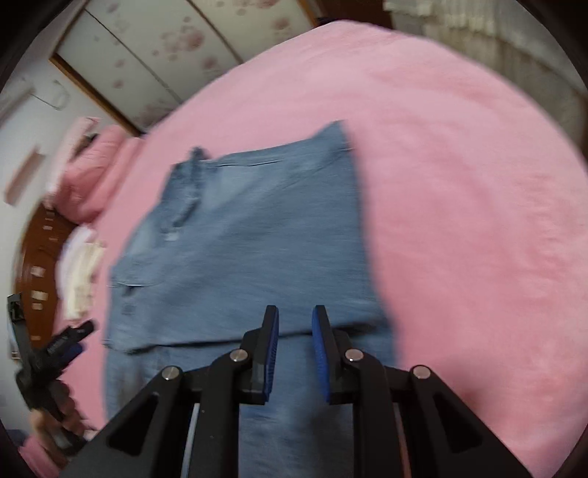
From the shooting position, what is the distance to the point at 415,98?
0.201 m

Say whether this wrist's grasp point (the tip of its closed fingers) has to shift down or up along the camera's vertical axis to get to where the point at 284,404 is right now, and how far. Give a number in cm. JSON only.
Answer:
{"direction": "down", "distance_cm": 6.9}

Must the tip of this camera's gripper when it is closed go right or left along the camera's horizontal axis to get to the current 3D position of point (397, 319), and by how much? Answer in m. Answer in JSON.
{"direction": "right", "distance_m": 0.066}

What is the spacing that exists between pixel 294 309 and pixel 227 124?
1.469 feet

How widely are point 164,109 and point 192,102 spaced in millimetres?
1189

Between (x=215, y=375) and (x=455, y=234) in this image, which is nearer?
(x=215, y=375)

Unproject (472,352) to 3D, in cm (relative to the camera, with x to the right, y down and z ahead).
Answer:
(10.9, 6.1, 9.7)

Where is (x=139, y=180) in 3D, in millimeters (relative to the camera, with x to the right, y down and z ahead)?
(-575, -270, 652)

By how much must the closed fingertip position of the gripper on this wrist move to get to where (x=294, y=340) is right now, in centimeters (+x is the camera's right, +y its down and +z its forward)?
(-0.2, 2.5, 2.2)

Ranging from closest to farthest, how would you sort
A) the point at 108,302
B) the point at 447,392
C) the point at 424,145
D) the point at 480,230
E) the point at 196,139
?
1. the point at 447,392
2. the point at 480,230
3. the point at 424,145
4. the point at 108,302
5. the point at 196,139

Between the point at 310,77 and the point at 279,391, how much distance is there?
0.520 m

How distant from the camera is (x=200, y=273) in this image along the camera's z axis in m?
0.224

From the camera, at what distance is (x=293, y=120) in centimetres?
29.8

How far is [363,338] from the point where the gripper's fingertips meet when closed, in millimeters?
47

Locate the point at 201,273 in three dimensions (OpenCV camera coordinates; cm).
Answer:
(-9.9, 2.1, 22.3)

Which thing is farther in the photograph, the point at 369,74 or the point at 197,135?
the point at 197,135

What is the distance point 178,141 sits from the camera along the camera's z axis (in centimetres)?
59.3

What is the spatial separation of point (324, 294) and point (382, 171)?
0.121 meters

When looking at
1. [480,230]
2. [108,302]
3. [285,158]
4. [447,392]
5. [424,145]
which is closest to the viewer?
[447,392]

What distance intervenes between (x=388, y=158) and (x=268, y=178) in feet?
0.435

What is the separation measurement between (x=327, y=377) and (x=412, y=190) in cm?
15.5

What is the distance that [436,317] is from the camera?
0.119 metres

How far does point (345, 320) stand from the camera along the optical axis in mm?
139

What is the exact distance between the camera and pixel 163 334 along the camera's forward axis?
0.214 m

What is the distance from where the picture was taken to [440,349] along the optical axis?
4.29 inches

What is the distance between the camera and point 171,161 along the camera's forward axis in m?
0.511

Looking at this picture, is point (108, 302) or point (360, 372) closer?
point (360, 372)
